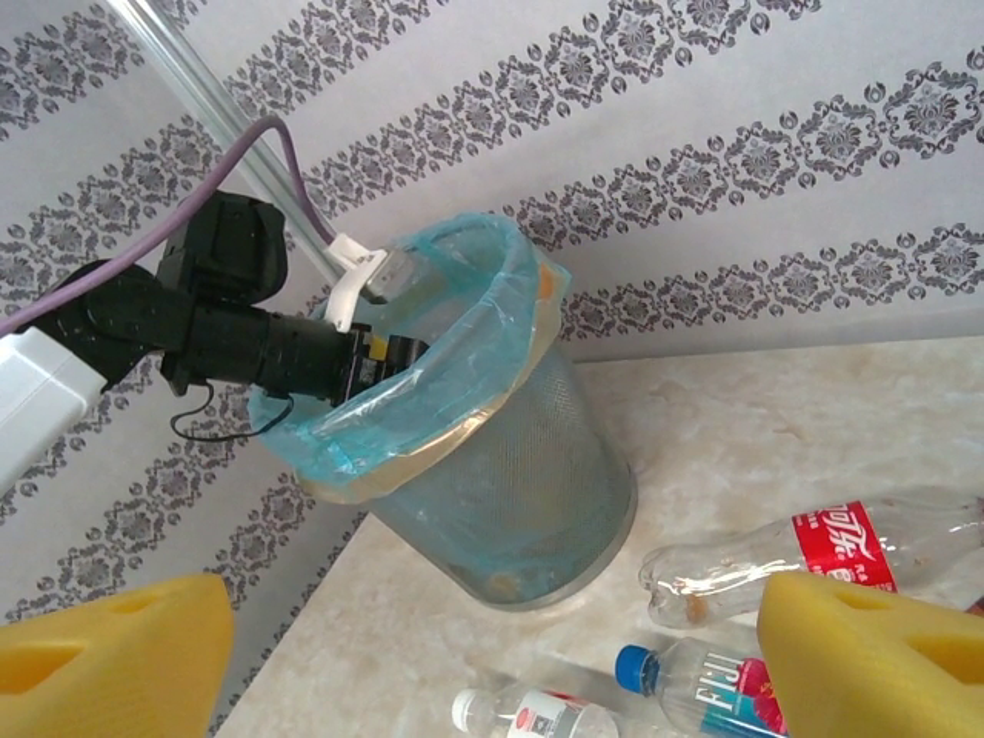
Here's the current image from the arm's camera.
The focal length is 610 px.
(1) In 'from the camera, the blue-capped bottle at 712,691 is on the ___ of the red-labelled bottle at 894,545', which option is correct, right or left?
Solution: left
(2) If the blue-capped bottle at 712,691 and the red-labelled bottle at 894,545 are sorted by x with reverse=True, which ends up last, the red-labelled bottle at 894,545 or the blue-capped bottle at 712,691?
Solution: the blue-capped bottle
